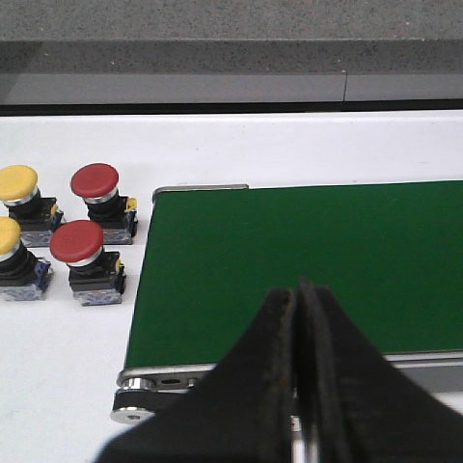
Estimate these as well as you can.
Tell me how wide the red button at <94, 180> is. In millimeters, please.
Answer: 37 mm.
